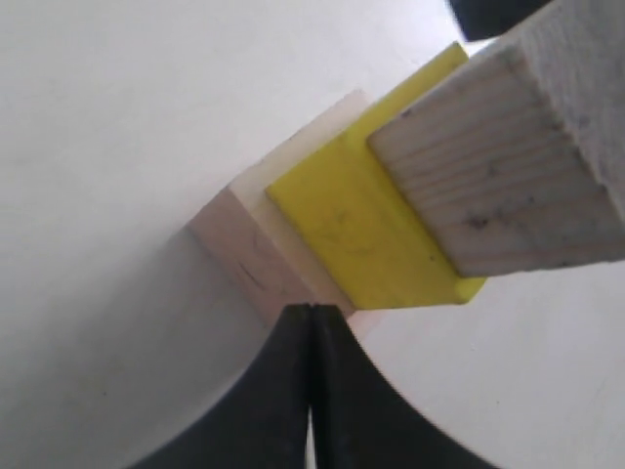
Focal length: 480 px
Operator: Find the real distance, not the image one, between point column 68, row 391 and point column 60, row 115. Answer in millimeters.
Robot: About 125 mm
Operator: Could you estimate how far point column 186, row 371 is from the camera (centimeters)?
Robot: About 23.0 cm
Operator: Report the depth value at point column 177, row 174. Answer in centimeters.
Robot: About 24.6 cm
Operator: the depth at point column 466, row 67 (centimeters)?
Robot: About 10.5 cm
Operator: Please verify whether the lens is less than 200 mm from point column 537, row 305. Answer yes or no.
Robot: No
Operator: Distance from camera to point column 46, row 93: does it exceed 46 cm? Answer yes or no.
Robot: No
